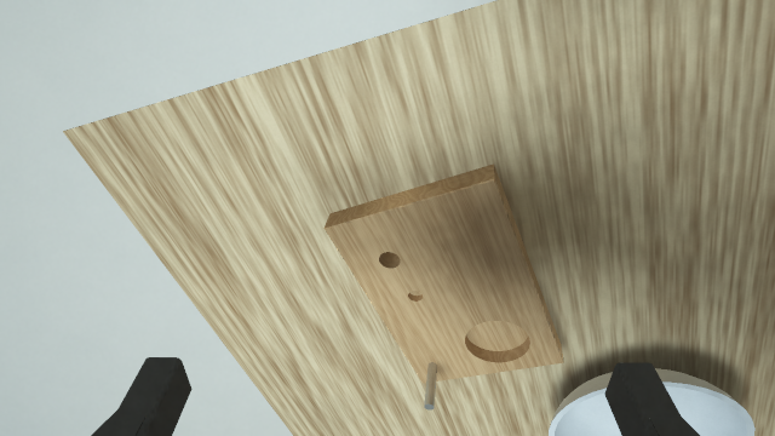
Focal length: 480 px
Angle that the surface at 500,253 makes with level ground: 0 deg
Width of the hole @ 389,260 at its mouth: 9 mm
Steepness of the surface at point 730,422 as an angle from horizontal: 57 deg
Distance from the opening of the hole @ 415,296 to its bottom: 3 mm
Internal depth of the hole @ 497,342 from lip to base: 7 mm
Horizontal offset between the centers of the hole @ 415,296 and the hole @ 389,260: 23 mm
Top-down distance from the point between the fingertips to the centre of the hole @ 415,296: 48 mm
